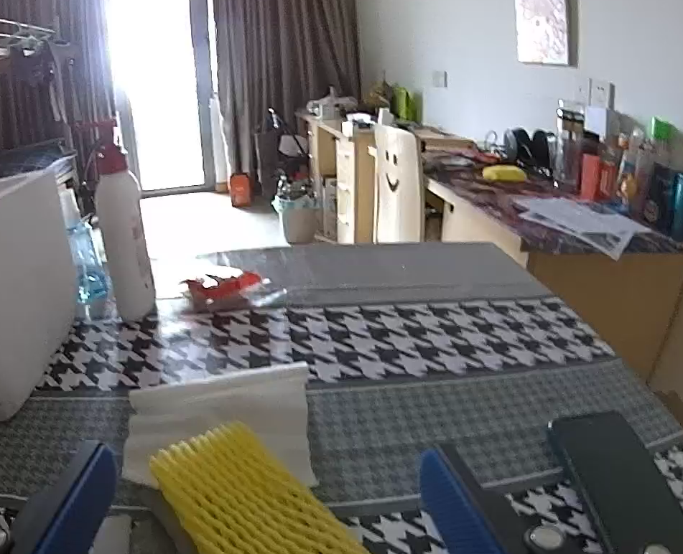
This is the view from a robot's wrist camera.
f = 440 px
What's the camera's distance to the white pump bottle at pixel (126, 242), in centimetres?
Approximately 35.2 cm.
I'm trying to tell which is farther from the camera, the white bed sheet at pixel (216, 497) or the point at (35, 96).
I can't tell, because I don't see any white bed sheet.
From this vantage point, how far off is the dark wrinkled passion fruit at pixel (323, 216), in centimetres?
No dark wrinkled passion fruit in view, so I can't say.
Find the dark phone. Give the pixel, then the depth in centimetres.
(618, 472), 21.8 cm
